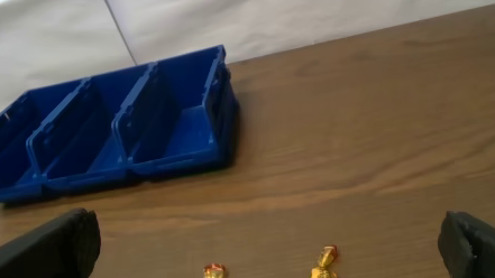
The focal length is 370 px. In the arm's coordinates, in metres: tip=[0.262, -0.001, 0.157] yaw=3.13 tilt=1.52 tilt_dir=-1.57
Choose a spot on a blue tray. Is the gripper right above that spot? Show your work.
Blue tray: pixel (131, 123)
Going straight down, the gripper lands: below the picture
Gap right in the picture ≈ -0.185 m
Gap up in the picture ≈ 0.247 m
Picture right, in the arm's axes = (cos(yaw), sin(yaw)) = (cos(3.13), sin(3.13)) = (-1.000, 0.012)
Picture up, in the arm's axes = (-sin(yaw), cos(yaw)) = (-0.012, -1.000)
Move = gap right * picture right + gap up * picture up = -0.185 * (-1.000, 0.012) + 0.247 * (-0.012, -1.000) = (0.182, -0.249) m
New position = tip + move = (0.262, -0.001) + (0.182, -0.249) = (0.444, -0.250) m
Length of the move = sqrt(0.182^2 + (-0.249)^2) = 0.308 m
Lined up (within 0.02 m)? 0.308 >= 0.02, so no
